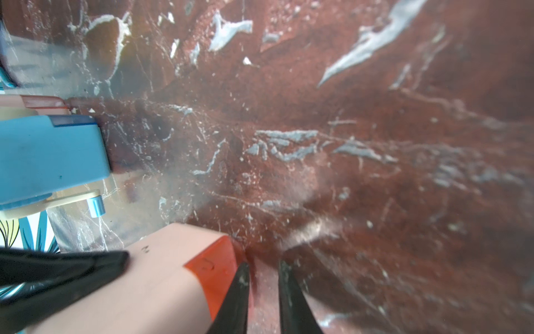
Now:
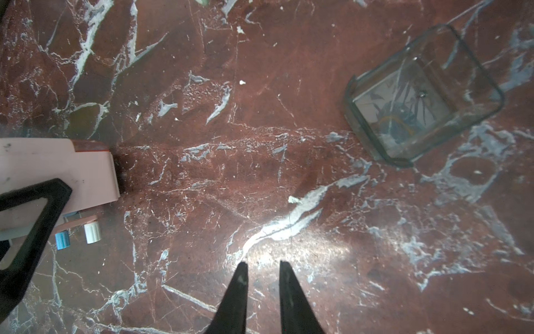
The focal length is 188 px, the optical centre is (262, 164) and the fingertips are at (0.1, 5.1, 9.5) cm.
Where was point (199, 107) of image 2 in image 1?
[310, 33]
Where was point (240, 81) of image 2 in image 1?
out of view
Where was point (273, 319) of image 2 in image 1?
out of view
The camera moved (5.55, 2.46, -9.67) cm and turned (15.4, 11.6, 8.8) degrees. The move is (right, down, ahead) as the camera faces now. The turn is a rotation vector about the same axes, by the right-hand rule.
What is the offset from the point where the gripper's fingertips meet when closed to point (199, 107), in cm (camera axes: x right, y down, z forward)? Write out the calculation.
In image 1: (310, 33)
Lens distortion: small
With the camera's turn undone = (310, 33) rotated by (-15.4, -11.6, -8.8) degrees = (253, 97)
Parallax in x = 253 − 199 = 54 px
Pixels from centre = 253 − 262 = -9 px
Depth = (focal length × move right − pixels from centre × move ahead) / parallax = (188 × 5.55 − (-9) × (-9.67)) / 54 = (1043.4 − 87.03) / 54 = 956.37 / 54 = 17.7 cm
Right of the camera ≈ -5.9 cm
Down from the camera ≈ -5.0 cm
From the fingertips = (right, down, depth) − fingertips = (-5.9, -5.0, 17.7) − (0.1, 5.1, 9.5) = (-6.0, -10.1, 8.2) cm
If I closed now, would that point be between the fingertips? no
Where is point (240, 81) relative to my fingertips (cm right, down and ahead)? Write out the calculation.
In image 1: out of view, so can't triangulate
Estimated depth ≈ 16.1 cm
Right of the camera ≈ -1.9 cm
Down from the camera ≈ -6.6 cm
From the fingertips = (right, down, depth) − fingertips = (-1.9, -6.6, 16.1) − (0.1, 5.1, 9.5) = (-2.0, -11.7, 6.6) cm
If I closed now, would that point be between the fingertips? no
